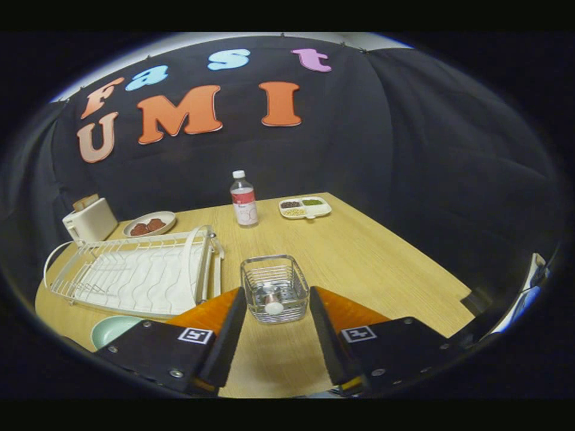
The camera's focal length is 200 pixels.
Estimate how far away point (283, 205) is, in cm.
62.8
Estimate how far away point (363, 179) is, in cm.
75.2
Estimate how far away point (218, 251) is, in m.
0.410
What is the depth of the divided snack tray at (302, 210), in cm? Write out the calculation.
Actual size ≈ 15.9 cm
Edges: (279, 209), (330, 205)
Size in pixels = √((330 - 279)² + (209 - 205)²) = 51 px
Depth = focal length × actual size / size in pixels = 200 × 15.9 / 51 = 62.4 cm
